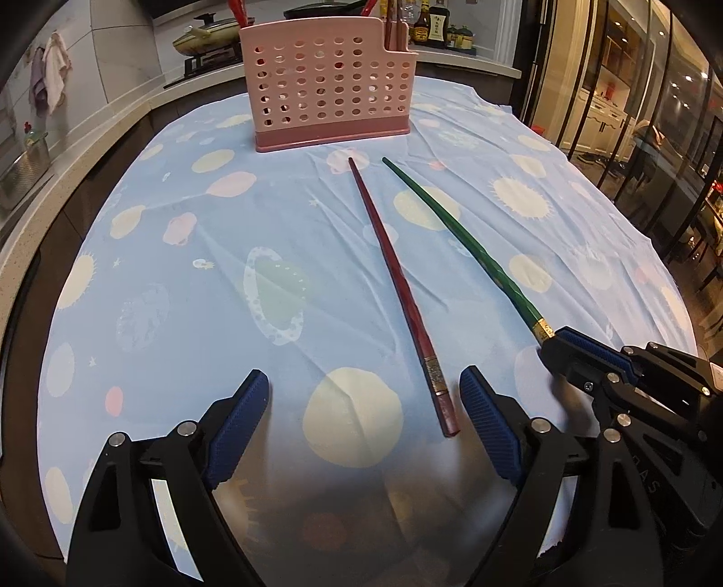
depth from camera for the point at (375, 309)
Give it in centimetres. 15.2 centimetres
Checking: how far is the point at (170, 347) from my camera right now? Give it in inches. 5.2 inches
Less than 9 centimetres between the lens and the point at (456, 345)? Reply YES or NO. NO
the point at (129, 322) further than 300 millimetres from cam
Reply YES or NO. NO
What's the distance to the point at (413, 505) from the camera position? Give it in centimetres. 9.3 centimetres
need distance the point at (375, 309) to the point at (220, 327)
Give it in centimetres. 8.9 centimetres
